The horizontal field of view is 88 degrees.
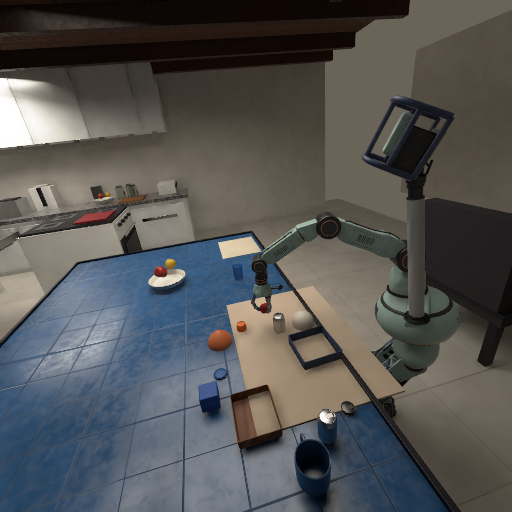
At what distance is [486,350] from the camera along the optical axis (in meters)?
1.859

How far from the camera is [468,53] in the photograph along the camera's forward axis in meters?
4.637

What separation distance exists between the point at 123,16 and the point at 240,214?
365.6 centimetres

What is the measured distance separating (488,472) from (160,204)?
4793mm

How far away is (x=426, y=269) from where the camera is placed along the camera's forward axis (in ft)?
7.066

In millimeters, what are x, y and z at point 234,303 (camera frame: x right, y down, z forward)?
(-131, 290, 1610)

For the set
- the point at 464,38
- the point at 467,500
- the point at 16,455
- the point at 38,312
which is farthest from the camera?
the point at 464,38

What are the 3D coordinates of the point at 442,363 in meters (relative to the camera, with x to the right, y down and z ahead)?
(1.388, 0.800, 1.961)

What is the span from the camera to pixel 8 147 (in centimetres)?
403.3

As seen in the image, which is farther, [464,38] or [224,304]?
[464,38]

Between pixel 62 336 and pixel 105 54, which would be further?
pixel 105 54

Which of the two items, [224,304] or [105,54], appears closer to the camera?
[224,304]

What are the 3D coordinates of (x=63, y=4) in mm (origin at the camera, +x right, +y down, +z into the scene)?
(-1748, -2284, 2394)

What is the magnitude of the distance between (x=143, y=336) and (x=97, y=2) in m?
3.083

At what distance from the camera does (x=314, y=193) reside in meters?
5.985

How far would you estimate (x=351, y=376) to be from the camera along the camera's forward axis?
1041mm

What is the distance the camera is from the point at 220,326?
4.671ft

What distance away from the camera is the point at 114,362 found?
126.4 centimetres

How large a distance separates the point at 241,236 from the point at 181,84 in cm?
361.4

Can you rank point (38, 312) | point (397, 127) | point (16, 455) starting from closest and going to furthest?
point (397, 127) < point (16, 455) < point (38, 312)

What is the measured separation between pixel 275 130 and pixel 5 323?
5193 millimetres

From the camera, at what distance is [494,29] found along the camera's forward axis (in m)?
4.203

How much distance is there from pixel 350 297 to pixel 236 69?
4471mm
